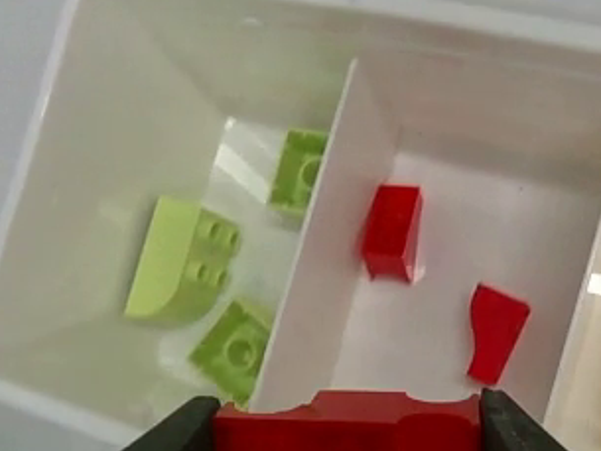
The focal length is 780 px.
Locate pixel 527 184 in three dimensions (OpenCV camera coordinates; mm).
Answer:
(85, -15, 287)

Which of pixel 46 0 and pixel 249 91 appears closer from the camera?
pixel 249 91

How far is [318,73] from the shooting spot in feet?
0.908

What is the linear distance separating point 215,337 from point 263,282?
3.3 centimetres

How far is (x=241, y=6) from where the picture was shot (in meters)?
0.247

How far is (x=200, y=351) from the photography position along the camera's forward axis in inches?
11.68

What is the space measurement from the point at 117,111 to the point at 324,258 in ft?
0.294

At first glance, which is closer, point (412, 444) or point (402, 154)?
point (412, 444)

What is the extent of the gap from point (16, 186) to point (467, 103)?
0.146 metres

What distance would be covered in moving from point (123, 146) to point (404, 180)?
104mm

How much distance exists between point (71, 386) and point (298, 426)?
14.5 cm

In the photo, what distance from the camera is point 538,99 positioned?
23.8 cm

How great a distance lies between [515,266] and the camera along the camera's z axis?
0.282 metres

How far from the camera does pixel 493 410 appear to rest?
127mm

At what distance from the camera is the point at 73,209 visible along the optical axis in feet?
0.896

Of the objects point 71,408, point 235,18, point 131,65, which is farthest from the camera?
point 131,65

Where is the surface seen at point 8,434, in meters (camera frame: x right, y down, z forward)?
(-0.128, 0.092, 0.348)

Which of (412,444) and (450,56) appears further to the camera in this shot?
(450,56)

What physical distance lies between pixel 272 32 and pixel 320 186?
52 mm

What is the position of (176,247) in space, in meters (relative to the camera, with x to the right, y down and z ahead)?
(-0.045, 0.009, 0.296)

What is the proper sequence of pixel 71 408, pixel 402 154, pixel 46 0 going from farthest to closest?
pixel 46 0 → pixel 402 154 → pixel 71 408

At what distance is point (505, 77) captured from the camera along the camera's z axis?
0.233 meters

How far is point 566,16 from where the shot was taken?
30.0cm
